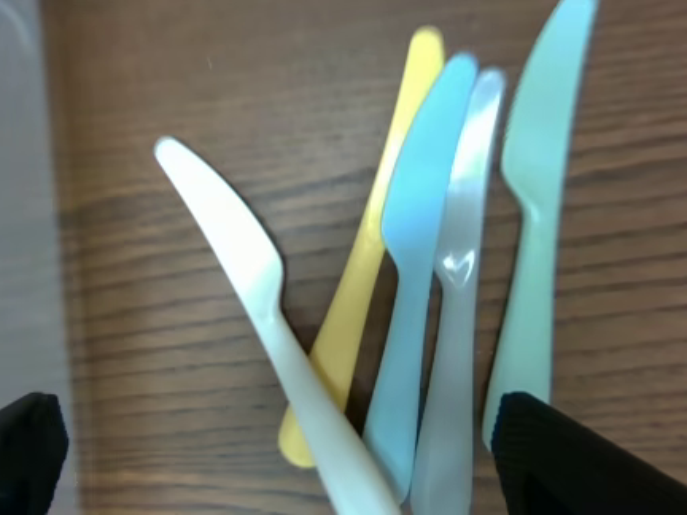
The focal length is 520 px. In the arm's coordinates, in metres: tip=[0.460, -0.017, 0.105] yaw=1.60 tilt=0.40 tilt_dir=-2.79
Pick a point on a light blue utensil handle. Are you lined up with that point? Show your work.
Light blue utensil handle: at (392, 425)
Spot straight below the gripper: (311, 302)
Offset right in the picture: about 0.032 m
Offset up in the picture: about -0.047 m
Picture right, in the arm's axes = (cos(yaw), sin(yaw)) = (cos(1.60), sin(1.60)) = (-0.029, 1.000)
Picture up, in the arm's axes = (-sin(yaw), cos(yaw)) = (-1.000, -0.029)
Move = offset right * picture right + offset up * picture up = 0.032 * (-0.029, 1.000) + (-0.047) * (-1.000, -0.029) = (0.046, 0.033) m
Goal = tip + move = (0.460, -0.017) + (0.046, 0.033) = (0.506, 0.016) m
Length of the move = sqrt(0.046^2 + 0.033^2) = 0.057 m
Lined up (within 0.02 m)? 0.057 >= 0.02, so no
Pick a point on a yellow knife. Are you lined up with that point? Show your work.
Yellow knife: at (337, 340)
Spot straight below the gripper: (311, 302)
Offset right in the picture: about 0.011 m
Offset up in the picture: about -0.014 m
Picture right, in the arm's axes = (cos(yaw), sin(yaw)) = (cos(1.60), sin(1.60)) = (-0.029, 1.000)
Picture up, in the arm's axes = (-sin(yaw), cos(yaw)) = (-1.000, -0.029)
Move = offset right * picture right + offset up * picture up = 0.011 * (-0.029, 1.000) + (-0.014) * (-1.000, -0.029) = (0.014, 0.011) m
Goal = tip + move = (0.460, -0.017) + (0.014, 0.011) = (0.474, -0.006) m
Length of the move = sqrt(0.014^2 + 0.011^2) = 0.018 m
Lined up (within 0.02 m)? 0.018 < 0.02, so yes
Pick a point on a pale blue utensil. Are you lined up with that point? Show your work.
Pale blue utensil: at (412, 212)
Spot straight below the gripper: (311, 302)
Offset right in the picture: about 0.038 m
Offset up in the picture: about 0.036 m
Picture right, in the arm's axes = (cos(yaw), sin(yaw)) = (cos(1.60), sin(1.60)) = (-0.029, 1.000)
Picture up, in the arm's axes = (-sin(yaw), cos(yaw)) = (-1.000, -0.029)
Move = offset right * picture right + offset up * picture up = 0.038 * (-0.029, 1.000) + 0.036 * (-1.000, -0.029) = (-0.037, 0.037) m
Goal = tip + move = (0.460, -0.017) + (-0.037, 0.037) = (0.423, 0.020) m
Length of the move = sqrt((-0.037)^2 + 0.037^2) = 0.052 m
Lined up (within 0.02 m)? 0.052 >= 0.02, so no
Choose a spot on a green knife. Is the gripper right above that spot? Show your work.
Green knife: at (536, 147)
Spot straight below the gripper: (311, 302)
Offset right in the picture: about 0.083 m
Offset up in the picture: about 0.061 m
Picture right, in the arm's axes = (cos(yaw), sin(yaw)) = (cos(1.60), sin(1.60)) = (-0.029, 1.000)
Picture up, in the arm's axes = (-sin(yaw), cos(yaw)) = (-1.000, -0.029)
Move = offset right * picture right + offset up * picture up = 0.083 * (-0.029, 1.000) + 0.061 * (-1.000, -0.029) = (-0.063, 0.081) m
Goal = tip + move = (0.460, -0.017) + (-0.063, 0.081) = (0.397, 0.064) m
Length of the move = sqrt((-0.063)^2 + 0.081^2) = 0.103 m
Lined up (within 0.02 m)? 0.103 >= 0.02, so no
